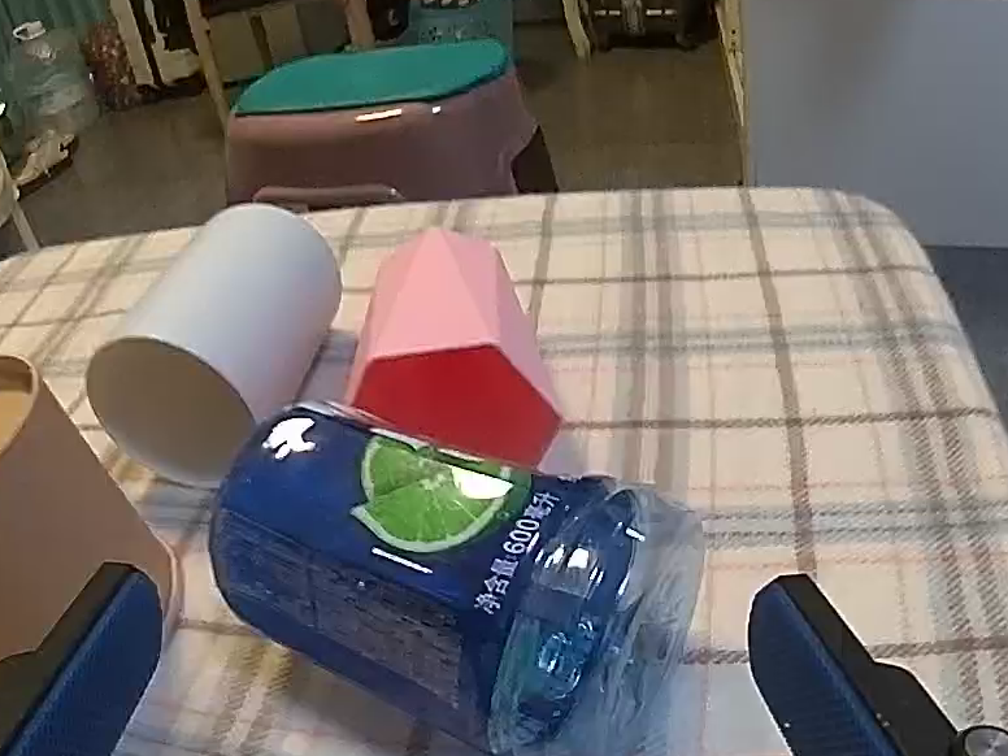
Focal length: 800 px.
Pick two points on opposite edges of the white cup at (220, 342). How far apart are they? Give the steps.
Physical span ~ 11.3 cm
Edge pixels: (127, 451), (317, 232)
Span in the image = sqrt((317 - 127)**2 + (451 - 232)**2) = 290 px
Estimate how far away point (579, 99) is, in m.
1.977
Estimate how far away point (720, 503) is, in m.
0.237
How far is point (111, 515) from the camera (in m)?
0.220
